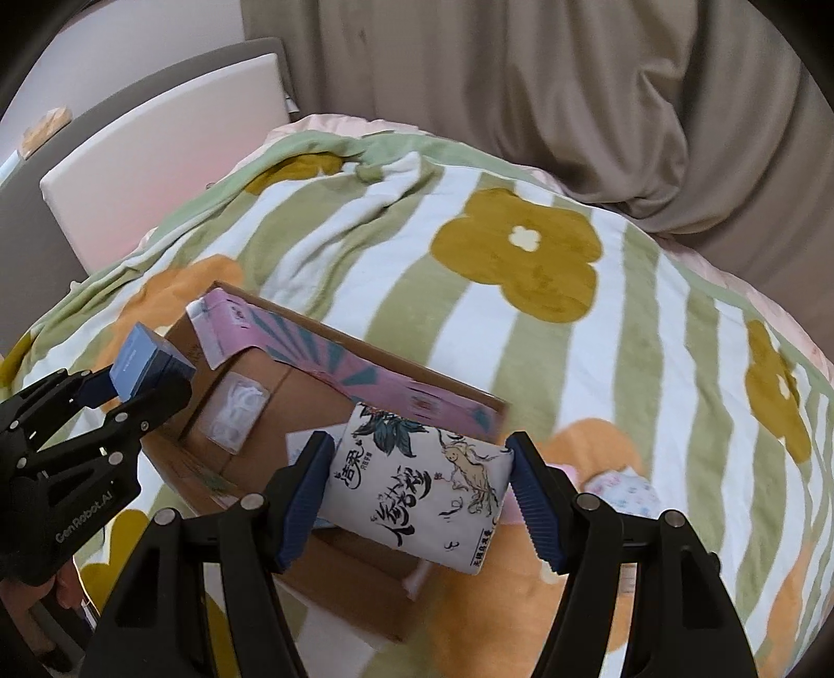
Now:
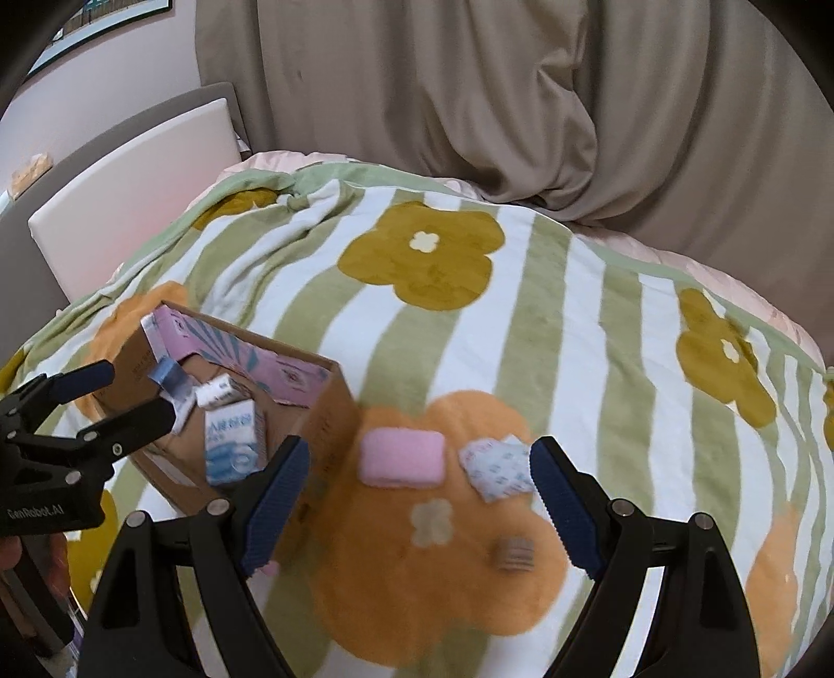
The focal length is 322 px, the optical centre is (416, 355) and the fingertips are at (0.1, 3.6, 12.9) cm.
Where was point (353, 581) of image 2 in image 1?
[480, 623]
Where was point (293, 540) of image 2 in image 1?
[406, 580]
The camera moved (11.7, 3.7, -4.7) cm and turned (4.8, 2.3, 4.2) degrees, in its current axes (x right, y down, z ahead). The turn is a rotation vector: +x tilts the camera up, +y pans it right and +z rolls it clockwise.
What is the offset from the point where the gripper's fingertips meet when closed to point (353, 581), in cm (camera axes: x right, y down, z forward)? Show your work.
In image 1: (480, 623)
Lens distortion: too large to triangulate
Depth ~ 22.5 cm
Right of the camera ~ -5.5 cm
Down from the camera ~ 19.6 cm
Offset = (right, down, depth) - fingertips = (-5.5, 19.6, 22.5) - (0.1, 3.6, 12.9) = (-5.6, 16.0, 9.6) cm
Would the fingertips close on that exact spot? no
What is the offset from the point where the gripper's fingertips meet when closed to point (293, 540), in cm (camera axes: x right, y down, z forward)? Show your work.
In image 1: (406, 580)
Lens distortion: too large to triangulate
Depth ~ 23.1 cm
Right of the camera ~ -10.7 cm
Down from the camera ~ 16.0 cm
Offset = (right, down, depth) - fingertips = (-10.7, 16.0, 23.1) - (0.1, 3.6, 12.9) = (-10.8, 12.4, 10.2) cm
Would the fingertips close on that exact spot? no
